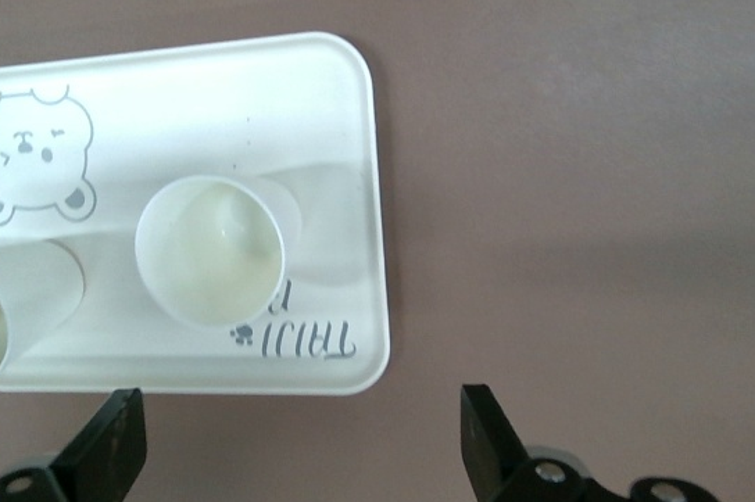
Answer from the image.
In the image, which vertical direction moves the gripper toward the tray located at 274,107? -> Up.
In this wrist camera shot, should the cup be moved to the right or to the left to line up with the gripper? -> Right.
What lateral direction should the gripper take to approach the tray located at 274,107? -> Left.
